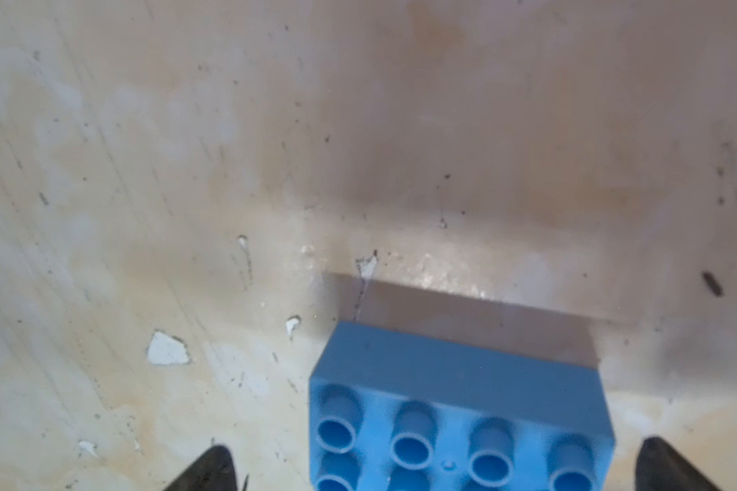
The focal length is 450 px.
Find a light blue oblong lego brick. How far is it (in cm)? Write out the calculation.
Position in the image: (460, 442)
Edge pixels: (309, 399), (607, 473)
Span in the image = √((607 − 309)² + (473 − 399)²) = 307 px
Actual span ≈ 6.4 cm
Depth = focal length × actual span / span in the image = 450 × 6.4 / 307 = 9.4 cm
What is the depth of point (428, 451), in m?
0.094
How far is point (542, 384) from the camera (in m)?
0.101
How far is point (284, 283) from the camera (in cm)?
11.2
